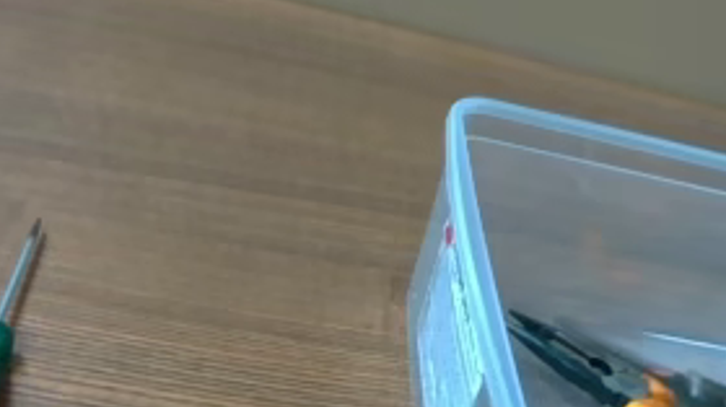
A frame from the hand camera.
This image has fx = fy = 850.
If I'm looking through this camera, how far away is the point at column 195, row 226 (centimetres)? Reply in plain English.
The point at column 195, row 226 appears at a camera distance of 38 centimetres.
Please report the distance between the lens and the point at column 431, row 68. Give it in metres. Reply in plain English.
The z-distance from the camera to the point at column 431, row 68 is 0.58 metres.
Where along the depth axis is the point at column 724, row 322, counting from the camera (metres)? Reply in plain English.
Relative to the camera, the point at column 724, row 322 sits at a depth of 0.40 metres.
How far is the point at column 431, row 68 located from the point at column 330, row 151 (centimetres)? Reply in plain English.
Measured point to point, the point at column 431, row 68 and the point at column 330, row 151 are 15 centimetres apart.
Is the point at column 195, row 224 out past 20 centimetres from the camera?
Yep
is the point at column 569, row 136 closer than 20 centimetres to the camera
Nope
